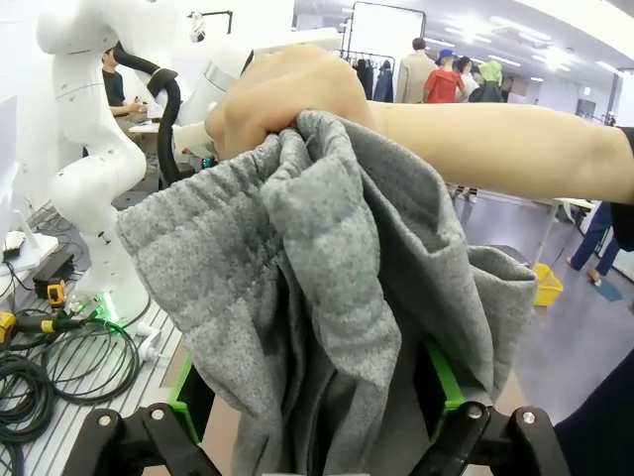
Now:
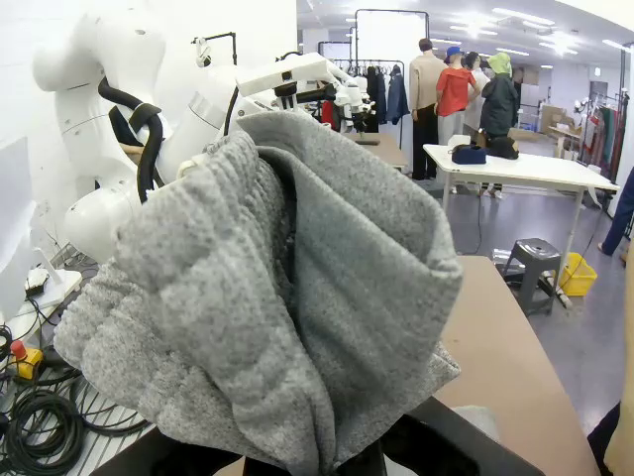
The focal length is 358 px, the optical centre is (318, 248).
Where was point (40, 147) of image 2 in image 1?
[24, 107]
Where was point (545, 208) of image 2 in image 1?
[517, 217]
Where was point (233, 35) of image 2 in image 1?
[230, 13]
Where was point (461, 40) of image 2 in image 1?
[454, 43]
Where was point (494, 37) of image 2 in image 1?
[489, 44]
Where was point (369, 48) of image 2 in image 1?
[362, 40]
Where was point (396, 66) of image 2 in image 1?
[387, 62]
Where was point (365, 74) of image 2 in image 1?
[354, 66]
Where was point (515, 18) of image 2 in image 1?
[512, 29]
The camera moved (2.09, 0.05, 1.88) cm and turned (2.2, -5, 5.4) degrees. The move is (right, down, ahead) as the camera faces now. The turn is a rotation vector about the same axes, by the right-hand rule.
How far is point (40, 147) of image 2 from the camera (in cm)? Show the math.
Match in image 1: (24, 107)
Lens distortion: too large to triangulate
Estimated depth ≈ 205.1 cm
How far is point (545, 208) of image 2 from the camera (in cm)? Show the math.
Match in image 1: (517, 217)
Lens distortion: too large to triangulate
Estimated depth ≈ 343.5 cm
